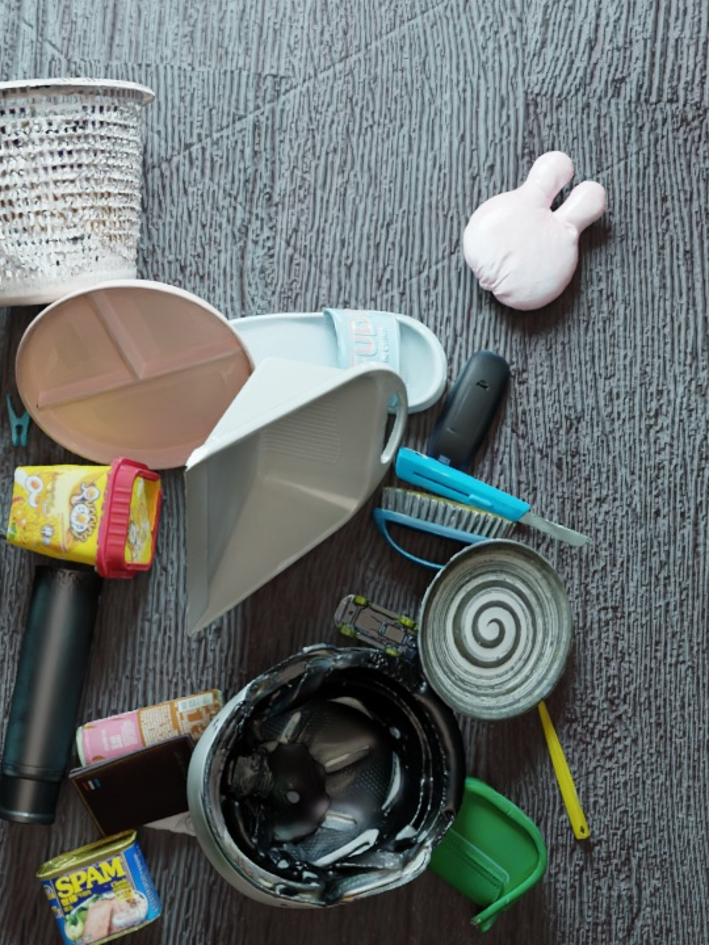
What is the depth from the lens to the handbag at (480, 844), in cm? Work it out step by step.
Edges: (464, 783), (545, 870)
Physical size across the view: about 11.6 cm
Size in the image = sqrt((545 - 464)^2 + (870 - 783)^2) = 119 px
Focal length: about 1200 px
Depth = focal length * physical size / size in the image = 1200 * 11.6 / 119 = 117.0 cm
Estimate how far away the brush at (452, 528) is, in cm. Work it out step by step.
Edges: (382, 490), (510, 532)
Physical size across the view: about 13.5 cm
Size in the image = sqrt((510 - 382)^2 + (532 - 490)^2) = 135 px
Depth = focal length * physical size / size in the image = 1200 * 13.5 / 135 = 120.0 cm
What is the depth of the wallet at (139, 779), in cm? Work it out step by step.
Edges: (71, 782), (193, 743)
Physical size across the view: about 12.5 cm
Size in the image = sqrt((193 - 71)^2 + (782 - 743)^2) = 128 px
Depth = focal length * physical size / size in the image = 1200 * 12.5 / 128 = 117.2 cm
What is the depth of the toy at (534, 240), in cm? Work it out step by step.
Edges: (596, 181), (494, 297)
Physical size across the view: about 15.8 cm
Size in the image = sqrt((596 - 494)^2 + (297 - 181)^2) = 154 px
Depth = focal length * physical size / size in the image = 1200 * 15.8 / 154 = 123.1 cm
